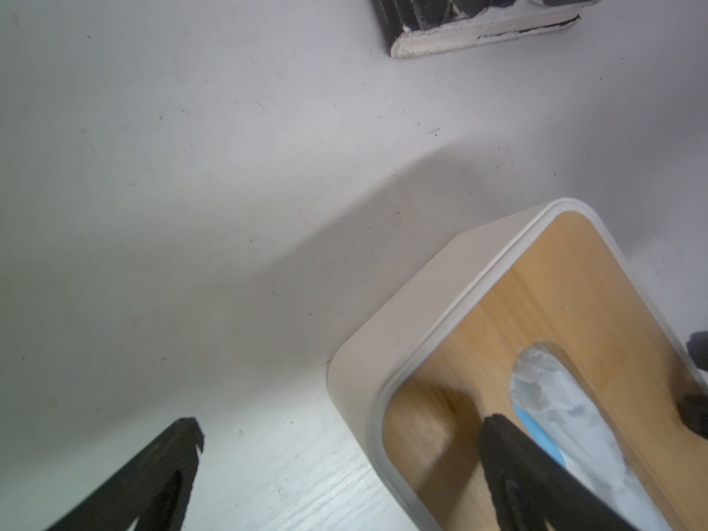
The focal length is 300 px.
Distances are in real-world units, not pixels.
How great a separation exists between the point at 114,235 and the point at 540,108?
0.251 m

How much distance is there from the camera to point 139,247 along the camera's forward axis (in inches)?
4.96

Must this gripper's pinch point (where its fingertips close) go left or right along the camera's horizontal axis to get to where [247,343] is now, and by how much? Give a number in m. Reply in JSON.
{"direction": "left", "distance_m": 0.045}

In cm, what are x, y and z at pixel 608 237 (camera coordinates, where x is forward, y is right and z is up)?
(12.0, 9.8, 1.0)

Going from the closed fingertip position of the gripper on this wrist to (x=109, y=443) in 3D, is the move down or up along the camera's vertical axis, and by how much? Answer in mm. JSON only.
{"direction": "down", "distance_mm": 18}

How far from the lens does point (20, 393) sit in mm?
110

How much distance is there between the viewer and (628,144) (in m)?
0.219

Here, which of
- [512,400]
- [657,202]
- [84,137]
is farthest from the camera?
[657,202]

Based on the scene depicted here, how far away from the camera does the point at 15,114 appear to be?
11.7cm

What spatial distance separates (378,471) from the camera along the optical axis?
0.287 feet

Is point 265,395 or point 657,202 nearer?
point 265,395

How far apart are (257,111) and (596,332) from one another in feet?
0.558

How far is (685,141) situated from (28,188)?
40.9 centimetres

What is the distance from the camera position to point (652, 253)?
215 millimetres

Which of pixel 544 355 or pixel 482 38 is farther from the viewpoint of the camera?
pixel 482 38

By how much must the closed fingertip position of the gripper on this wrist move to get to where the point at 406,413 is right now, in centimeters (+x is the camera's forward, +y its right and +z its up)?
(-0.5, 2.0, 0.8)

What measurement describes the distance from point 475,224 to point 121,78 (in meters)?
0.191

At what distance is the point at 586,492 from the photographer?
6.5 cm

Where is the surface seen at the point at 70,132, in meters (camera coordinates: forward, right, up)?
(0.122, -0.123, 0.054)

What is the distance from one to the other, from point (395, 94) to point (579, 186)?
0.135 metres

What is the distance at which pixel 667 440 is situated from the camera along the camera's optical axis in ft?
0.390

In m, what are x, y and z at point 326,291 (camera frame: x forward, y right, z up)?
(0.148, -0.014, -0.012)

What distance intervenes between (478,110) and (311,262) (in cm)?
13.5

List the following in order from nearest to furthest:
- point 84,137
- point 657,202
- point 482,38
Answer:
point 84,137 < point 482,38 < point 657,202

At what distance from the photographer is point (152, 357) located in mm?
124

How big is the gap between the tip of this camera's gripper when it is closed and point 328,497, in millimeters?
68

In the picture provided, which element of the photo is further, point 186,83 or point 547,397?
point 186,83
